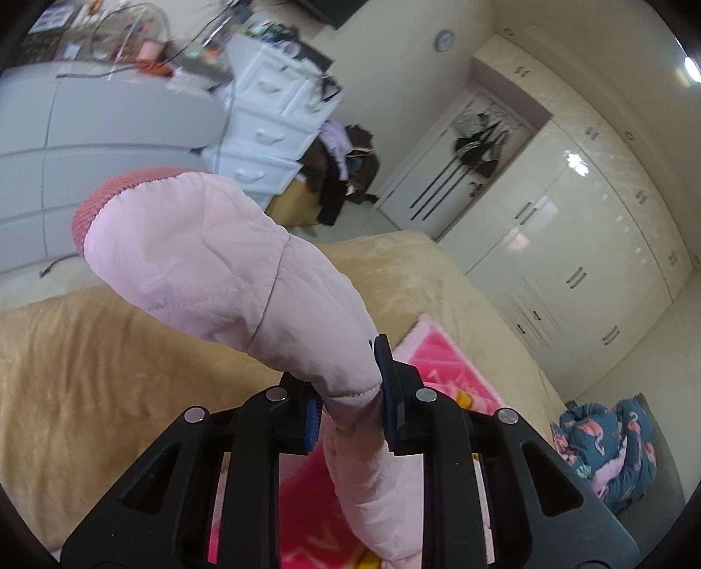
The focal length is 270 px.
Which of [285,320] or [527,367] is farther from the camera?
[527,367]

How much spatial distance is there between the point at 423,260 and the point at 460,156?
2223 mm

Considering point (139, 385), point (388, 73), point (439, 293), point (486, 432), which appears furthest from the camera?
point (388, 73)

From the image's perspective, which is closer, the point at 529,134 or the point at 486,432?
the point at 486,432

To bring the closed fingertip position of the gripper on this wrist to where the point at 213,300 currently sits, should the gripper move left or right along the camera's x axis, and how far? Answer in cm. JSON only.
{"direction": "left", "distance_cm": 3.7}

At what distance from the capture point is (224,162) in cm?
91.9

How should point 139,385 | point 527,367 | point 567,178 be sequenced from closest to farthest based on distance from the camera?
point 139,385 < point 527,367 < point 567,178

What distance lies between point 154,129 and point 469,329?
125.8 centimetres

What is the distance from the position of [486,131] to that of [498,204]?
1.077m

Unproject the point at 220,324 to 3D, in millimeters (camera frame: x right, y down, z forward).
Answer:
(-36, 12, 68)

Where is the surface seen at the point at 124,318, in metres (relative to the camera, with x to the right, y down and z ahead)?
(-0.268, 0.047, 0.234)

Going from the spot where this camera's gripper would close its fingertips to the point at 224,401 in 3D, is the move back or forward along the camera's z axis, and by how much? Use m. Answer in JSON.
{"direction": "forward", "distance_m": 0.128}

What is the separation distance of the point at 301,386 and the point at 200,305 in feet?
0.132

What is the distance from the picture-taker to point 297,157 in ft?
3.964

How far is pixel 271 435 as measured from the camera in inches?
2.43

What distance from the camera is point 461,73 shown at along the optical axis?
6.705 ft

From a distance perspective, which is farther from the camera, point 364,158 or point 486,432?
point 364,158

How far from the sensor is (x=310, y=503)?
20.9 centimetres

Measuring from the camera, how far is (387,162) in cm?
278.9

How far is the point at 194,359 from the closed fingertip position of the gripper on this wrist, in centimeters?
23.6

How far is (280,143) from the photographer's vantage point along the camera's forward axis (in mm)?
1065

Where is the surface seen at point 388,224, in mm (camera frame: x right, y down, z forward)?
(451, -654, 3137)

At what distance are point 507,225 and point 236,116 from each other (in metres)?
2.277

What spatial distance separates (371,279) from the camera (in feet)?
2.256

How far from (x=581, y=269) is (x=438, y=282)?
196.0 centimetres

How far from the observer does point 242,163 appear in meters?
0.989

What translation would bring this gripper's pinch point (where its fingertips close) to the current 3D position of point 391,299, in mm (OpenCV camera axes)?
(106, 15, 550)
